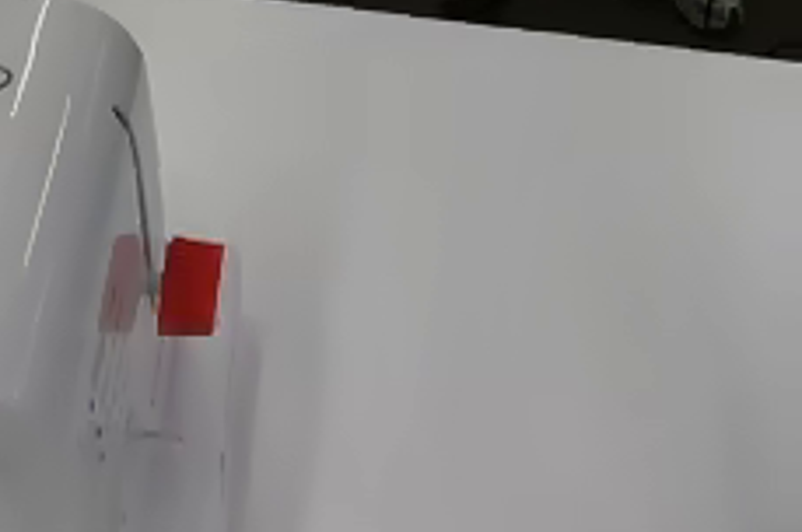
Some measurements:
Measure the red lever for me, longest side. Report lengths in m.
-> 0.027 meters
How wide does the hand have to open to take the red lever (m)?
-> 0.017 meters
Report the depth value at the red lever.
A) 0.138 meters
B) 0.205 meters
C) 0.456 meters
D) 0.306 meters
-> D
